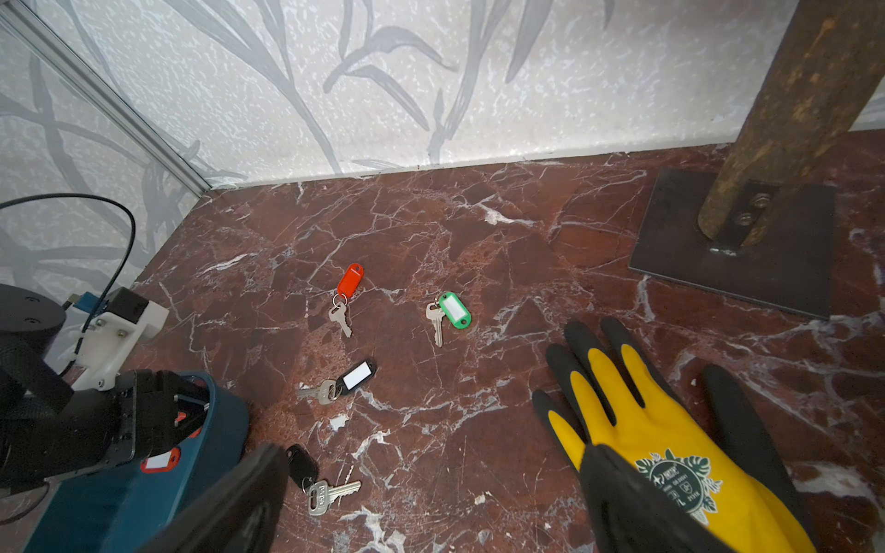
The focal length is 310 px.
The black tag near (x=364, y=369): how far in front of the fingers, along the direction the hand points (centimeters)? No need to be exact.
About 20 centimeters.

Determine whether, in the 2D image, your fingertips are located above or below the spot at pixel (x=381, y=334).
In the 2D image, the fingertips are below the spot at pixel (x=381, y=334).

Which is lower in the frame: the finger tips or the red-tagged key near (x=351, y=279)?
In the frame, the finger tips appear lower than the red-tagged key near (x=351, y=279).

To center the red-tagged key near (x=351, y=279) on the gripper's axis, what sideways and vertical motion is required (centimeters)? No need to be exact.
In gripper coordinates, pointing the fingers straight at the red-tagged key near (x=351, y=279) calls for a shift of 11 centimeters to the left and 10 centimeters down.

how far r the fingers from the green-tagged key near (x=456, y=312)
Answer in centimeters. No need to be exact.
26 centimeters.

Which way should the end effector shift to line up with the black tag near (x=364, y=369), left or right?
It's left for the black tag near (x=364, y=369).

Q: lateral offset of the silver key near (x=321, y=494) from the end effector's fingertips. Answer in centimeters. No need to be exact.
Something like 11 centimeters to the left.

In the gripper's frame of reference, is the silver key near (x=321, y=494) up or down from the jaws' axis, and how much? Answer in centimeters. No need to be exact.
The TCP, moving up or down in the gripper frame to center on the silver key near (x=321, y=494), needs to go 21 centimeters down.

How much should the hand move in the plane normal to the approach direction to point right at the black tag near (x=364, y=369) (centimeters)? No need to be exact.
To center the black tag near (x=364, y=369) on the tool axis, the gripper moves 8 centimeters to the left and 15 centimeters down.

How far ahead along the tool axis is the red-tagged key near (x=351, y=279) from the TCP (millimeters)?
The red-tagged key near (x=351, y=279) is 306 millimeters ahead.

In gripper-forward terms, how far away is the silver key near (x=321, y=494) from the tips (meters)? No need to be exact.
Around 0.11 meters to go.

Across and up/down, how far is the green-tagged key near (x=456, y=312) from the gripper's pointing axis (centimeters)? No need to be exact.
You'd move 3 centimeters to the right and 10 centimeters down.

